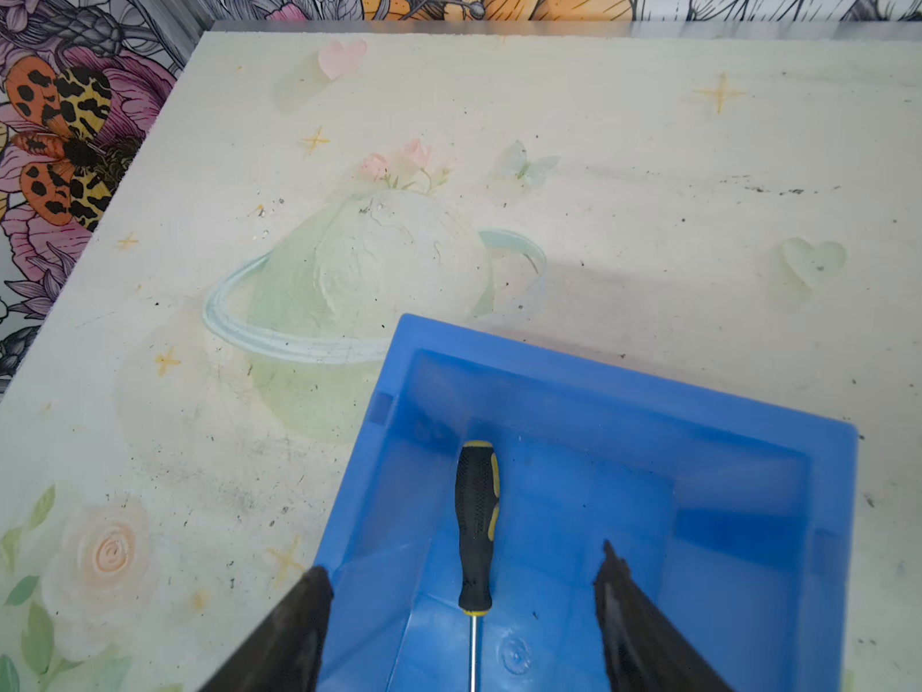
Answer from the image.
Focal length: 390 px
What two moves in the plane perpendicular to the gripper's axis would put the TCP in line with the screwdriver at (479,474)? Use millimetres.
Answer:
Move the gripper 11 mm right and 64 mm down.
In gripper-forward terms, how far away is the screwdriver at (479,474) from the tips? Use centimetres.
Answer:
Roughly 11 cm ahead of the tips.
